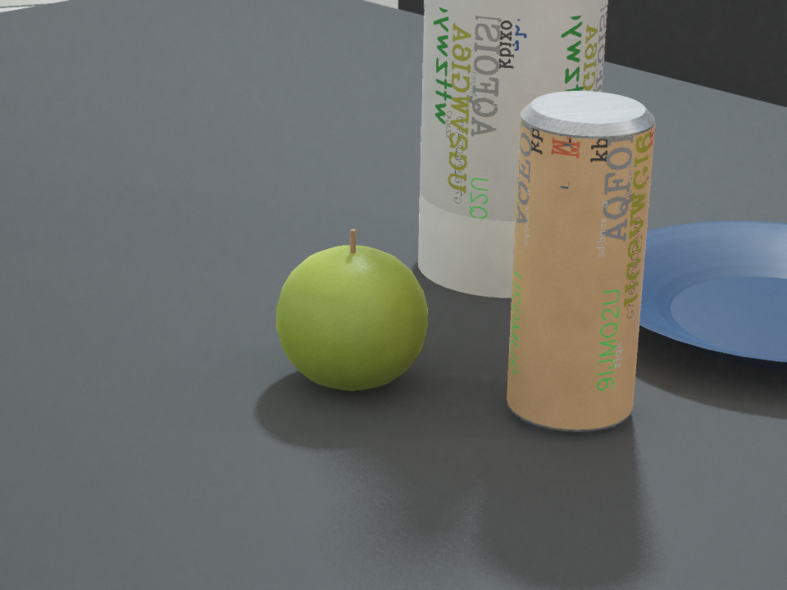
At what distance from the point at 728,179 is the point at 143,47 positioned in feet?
1.548

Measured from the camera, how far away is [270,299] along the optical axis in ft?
2.807

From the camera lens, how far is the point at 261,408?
29.34 inches

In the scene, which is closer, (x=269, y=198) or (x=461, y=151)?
(x=461, y=151)

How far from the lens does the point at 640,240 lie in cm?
70.3

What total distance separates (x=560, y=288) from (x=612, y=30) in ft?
2.862

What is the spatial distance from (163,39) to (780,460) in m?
0.734

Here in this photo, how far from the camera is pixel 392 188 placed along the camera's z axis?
1012mm

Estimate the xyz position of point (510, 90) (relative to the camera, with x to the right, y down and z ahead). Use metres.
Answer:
(0.054, -0.095, 0.823)

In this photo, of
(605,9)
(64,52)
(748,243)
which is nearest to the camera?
(605,9)

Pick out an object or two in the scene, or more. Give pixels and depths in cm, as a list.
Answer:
- can (579,260): 69.3 cm

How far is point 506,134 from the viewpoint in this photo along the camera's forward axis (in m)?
0.831

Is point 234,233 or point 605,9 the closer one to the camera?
point 605,9

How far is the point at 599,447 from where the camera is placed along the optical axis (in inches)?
28.26

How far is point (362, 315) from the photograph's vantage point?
28.68 inches

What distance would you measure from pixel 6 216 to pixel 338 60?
0.379 m

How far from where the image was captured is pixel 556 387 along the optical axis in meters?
0.716

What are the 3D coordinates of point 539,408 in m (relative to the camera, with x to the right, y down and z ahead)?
(0.060, 0.046, 0.723)
